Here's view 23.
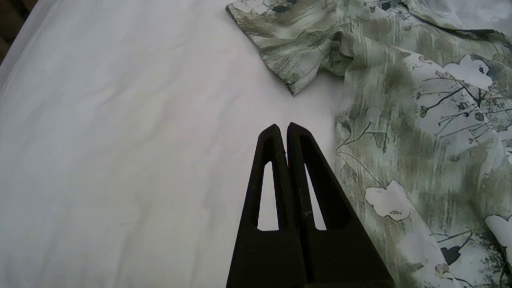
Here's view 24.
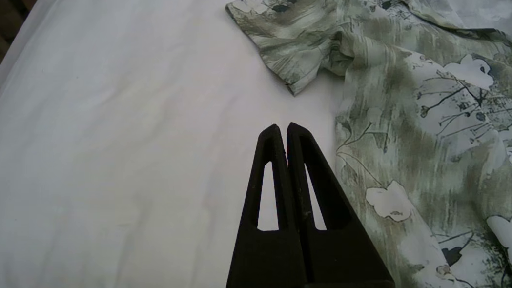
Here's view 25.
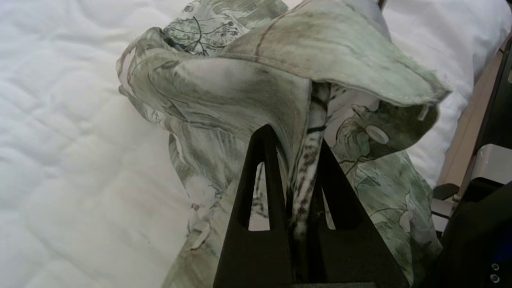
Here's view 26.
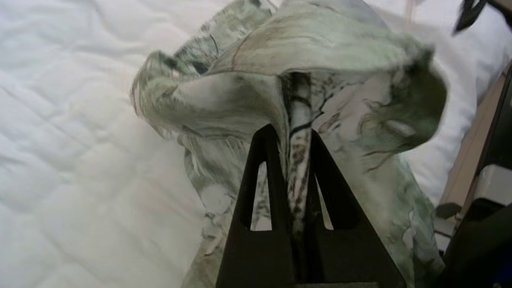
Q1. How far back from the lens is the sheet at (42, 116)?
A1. ~15.7 inches

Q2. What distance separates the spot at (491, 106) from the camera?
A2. ~19.3 inches

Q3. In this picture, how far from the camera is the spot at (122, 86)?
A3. ~16.6 inches

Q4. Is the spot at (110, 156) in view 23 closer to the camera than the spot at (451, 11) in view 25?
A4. Yes

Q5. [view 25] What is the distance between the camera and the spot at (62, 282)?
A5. ~13.3 inches

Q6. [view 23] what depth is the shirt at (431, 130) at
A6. ~12.2 inches

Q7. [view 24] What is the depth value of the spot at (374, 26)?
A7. ~15.4 inches

